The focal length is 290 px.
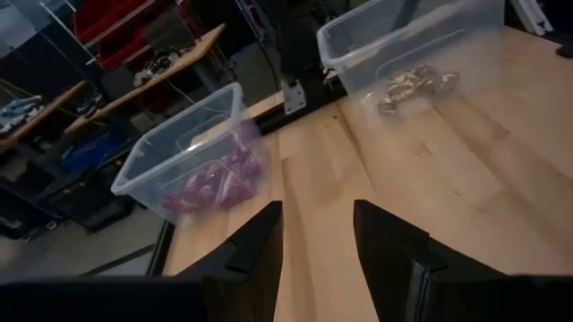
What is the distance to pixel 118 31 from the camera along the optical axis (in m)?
3.115

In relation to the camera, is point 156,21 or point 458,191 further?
point 156,21

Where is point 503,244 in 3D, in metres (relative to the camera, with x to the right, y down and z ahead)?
(0.212, 0.080, 0.282)

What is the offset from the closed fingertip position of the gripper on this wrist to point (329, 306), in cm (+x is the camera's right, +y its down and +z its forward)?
(3.6, 14.0, 21.2)

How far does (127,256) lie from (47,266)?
1.168 metres

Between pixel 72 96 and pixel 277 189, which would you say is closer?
pixel 277 189

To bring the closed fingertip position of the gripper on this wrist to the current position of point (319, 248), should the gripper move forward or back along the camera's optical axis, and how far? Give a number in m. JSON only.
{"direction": "forward", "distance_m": 0.274}

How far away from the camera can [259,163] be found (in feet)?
1.652

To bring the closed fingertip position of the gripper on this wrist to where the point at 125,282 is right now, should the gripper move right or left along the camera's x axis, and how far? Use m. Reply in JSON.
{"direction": "left", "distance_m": 0.030}

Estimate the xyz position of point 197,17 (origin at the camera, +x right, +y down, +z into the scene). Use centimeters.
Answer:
(-99.2, -159.3, 313.7)

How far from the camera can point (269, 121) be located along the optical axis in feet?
2.180

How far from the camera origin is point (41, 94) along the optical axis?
3533 millimetres

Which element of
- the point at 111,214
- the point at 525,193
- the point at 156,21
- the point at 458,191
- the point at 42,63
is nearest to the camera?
the point at 525,193

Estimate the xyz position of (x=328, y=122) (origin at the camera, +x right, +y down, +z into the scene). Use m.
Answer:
(0.079, -0.083, 0.580)

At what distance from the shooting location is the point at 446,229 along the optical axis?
1.049 feet

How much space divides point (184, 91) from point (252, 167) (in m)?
2.557

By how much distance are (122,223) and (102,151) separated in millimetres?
738

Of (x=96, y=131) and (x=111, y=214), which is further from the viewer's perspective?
(x=96, y=131)

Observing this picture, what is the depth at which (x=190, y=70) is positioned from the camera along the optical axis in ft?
8.679

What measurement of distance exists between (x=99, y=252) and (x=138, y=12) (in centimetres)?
240.5

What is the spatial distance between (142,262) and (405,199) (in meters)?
2.139

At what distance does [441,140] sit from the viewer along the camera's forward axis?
0.408 meters

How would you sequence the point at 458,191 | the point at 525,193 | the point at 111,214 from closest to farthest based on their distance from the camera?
the point at 525,193
the point at 458,191
the point at 111,214

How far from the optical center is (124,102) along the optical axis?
2461 mm

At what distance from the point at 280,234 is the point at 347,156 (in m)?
0.406

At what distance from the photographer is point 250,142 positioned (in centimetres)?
50.0

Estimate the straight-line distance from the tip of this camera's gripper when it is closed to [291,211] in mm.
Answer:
351
